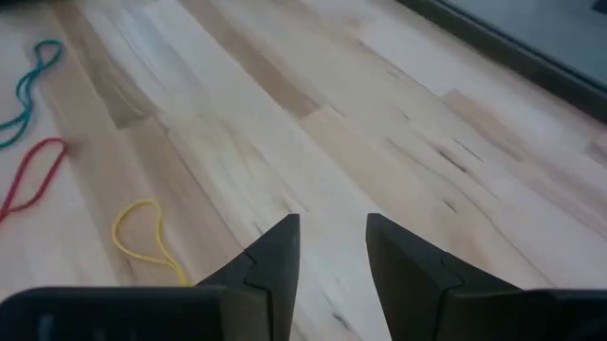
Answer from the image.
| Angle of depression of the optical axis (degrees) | 57 |
